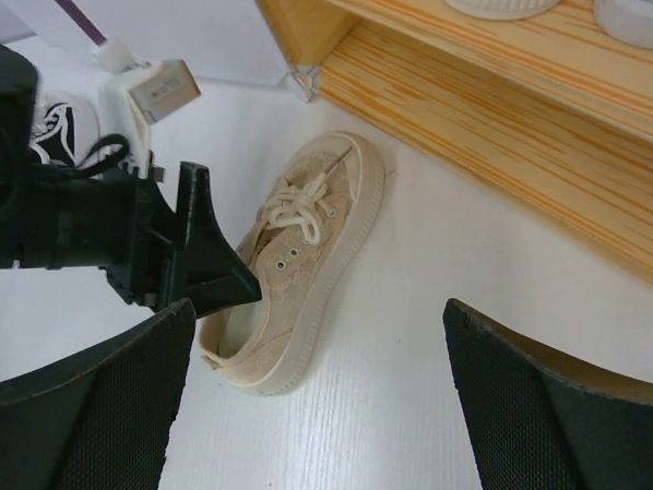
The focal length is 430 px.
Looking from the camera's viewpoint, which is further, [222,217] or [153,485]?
[222,217]

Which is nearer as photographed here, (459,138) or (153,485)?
(153,485)

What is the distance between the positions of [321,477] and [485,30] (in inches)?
13.39

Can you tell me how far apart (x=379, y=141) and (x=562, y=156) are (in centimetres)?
16.1

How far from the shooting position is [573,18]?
233 mm

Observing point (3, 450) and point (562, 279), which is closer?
point (3, 450)

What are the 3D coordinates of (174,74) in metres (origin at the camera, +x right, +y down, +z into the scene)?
(-0.092, -0.103, 0.255)

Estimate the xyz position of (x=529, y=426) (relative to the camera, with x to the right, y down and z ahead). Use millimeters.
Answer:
(42, 37, 87)

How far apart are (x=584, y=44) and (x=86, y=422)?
0.893 ft

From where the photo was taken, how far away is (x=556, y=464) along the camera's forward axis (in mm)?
77

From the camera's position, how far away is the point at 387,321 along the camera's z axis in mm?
362

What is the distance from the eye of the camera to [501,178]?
356mm

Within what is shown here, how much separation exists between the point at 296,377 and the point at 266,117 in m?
0.28

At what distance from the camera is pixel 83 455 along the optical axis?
8.0cm

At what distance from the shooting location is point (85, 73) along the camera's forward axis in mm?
637

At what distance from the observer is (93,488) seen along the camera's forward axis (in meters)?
0.08

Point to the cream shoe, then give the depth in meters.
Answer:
(304, 259), 0.343 meters

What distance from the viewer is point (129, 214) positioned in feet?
0.83
